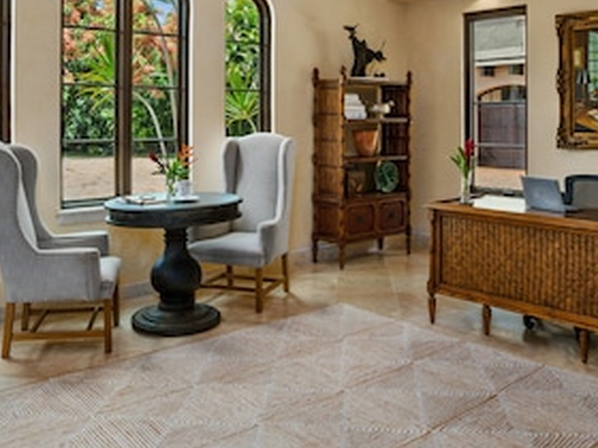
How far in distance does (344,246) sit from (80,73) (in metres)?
2.64

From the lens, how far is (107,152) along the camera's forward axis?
4935 mm

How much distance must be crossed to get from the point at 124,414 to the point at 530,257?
7.26 feet

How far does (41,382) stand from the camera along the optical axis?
3511mm

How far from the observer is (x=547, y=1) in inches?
218

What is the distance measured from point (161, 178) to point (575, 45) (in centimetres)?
353

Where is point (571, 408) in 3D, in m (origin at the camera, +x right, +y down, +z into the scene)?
(1.23, 0.82, 3.12)

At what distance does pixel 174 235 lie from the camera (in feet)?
14.2

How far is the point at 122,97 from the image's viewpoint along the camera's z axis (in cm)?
491

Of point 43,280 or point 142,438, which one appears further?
point 43,280

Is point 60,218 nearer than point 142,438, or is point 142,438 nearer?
point 142,438

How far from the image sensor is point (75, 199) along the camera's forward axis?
4.83m

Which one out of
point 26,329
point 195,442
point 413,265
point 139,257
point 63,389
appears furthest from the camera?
point 413,265

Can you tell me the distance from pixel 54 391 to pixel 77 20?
259 cm

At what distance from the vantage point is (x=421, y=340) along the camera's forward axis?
4037 millimetres

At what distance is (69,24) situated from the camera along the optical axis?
4.63 meters

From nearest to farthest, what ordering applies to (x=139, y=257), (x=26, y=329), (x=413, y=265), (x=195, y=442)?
(x=195, y=442) → (x=26, y=329) → (x=139, y=257) → (x=413, y=265)

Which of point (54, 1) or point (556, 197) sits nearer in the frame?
point (556, 197)

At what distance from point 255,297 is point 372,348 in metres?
1.14

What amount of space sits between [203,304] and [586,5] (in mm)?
3834

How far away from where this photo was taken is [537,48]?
5675 mm

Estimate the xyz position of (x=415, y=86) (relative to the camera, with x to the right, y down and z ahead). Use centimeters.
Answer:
(120, -143, 680)

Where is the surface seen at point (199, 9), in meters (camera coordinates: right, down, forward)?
(-0.78, -1.68, 5.14)
